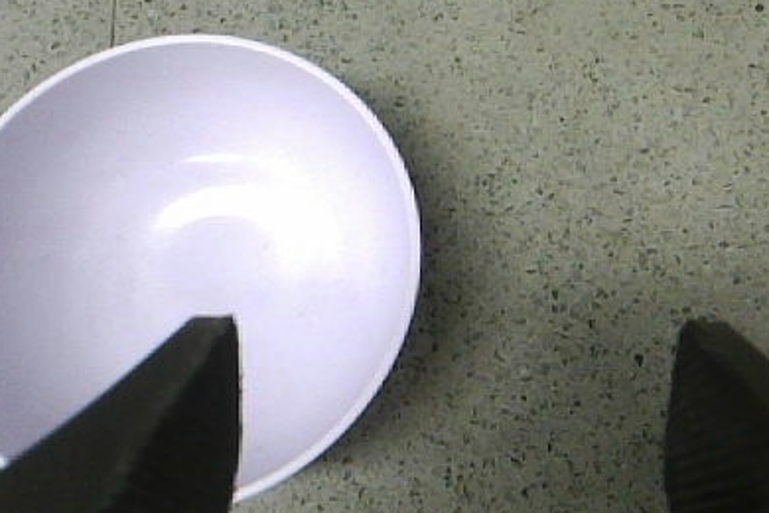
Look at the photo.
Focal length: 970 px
How far must I push the gripper forward so the fingertips line up with the bowl at (168,229)? Measure in mm. Digits only.
183

What's the left-right separation from the fingertips to the bowl at (168,229)? Measure in mm. Digits only. Positive means right.
-92

